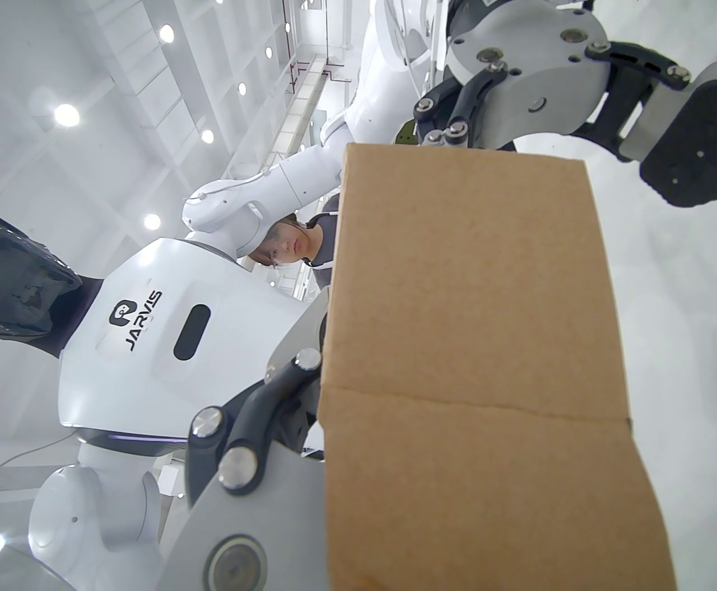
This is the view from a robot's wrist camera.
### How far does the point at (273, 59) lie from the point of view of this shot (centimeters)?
The camera is 590.9 centimeters from the point at (273, 59).

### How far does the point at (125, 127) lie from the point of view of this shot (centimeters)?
The camera is 378.0 centimeters from the point at (125, 127).

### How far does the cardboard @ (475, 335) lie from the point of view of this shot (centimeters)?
The camera is 6.2 centimeters from the cardboard @ (475, 335).

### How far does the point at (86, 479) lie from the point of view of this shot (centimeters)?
The camera is 28.2 centimeters from the point at (86, 479).

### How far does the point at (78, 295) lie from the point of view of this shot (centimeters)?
The camera is 37.4 centimeters from the point at (78, 295).

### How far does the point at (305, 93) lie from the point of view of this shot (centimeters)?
The camera is 630.3 centimeters from the point at (305, 93).

